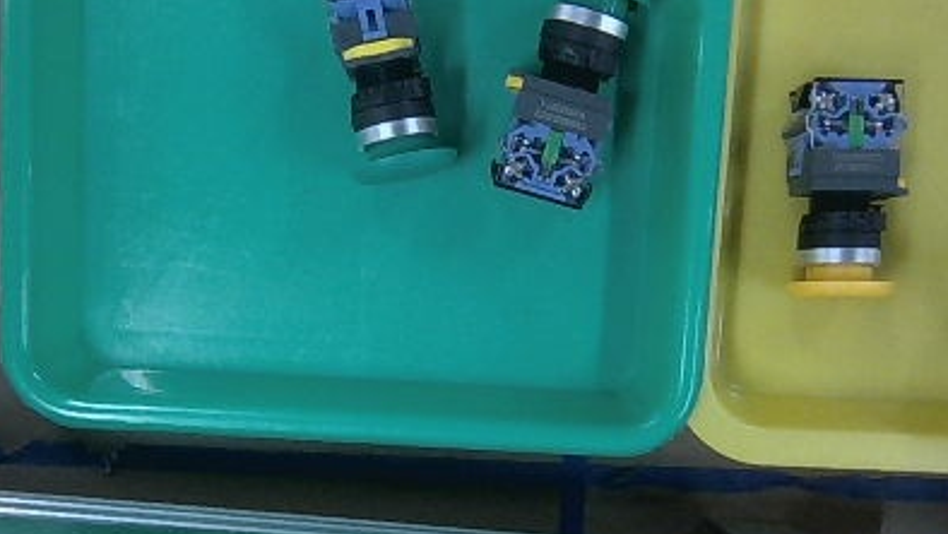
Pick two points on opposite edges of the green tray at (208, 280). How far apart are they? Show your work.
Actual size ≈ 25.0 cm
Edges: (2, 131), (719, 140)
Size in pixels = √((719 − 2)² + (140 − 131)²) = 717 px
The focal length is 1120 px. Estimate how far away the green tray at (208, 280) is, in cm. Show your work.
Depth = focal length × actual size / size in pixels = 1120 × 25.0 / 717 = 39.1 cm
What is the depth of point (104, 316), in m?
0.419
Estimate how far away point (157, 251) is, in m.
0.417
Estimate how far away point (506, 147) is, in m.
0.389
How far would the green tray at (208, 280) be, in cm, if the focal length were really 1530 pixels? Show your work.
Depth = focal length × actual size / size in pixels = 1530 × 25.0 / 717 = 53.3 cm
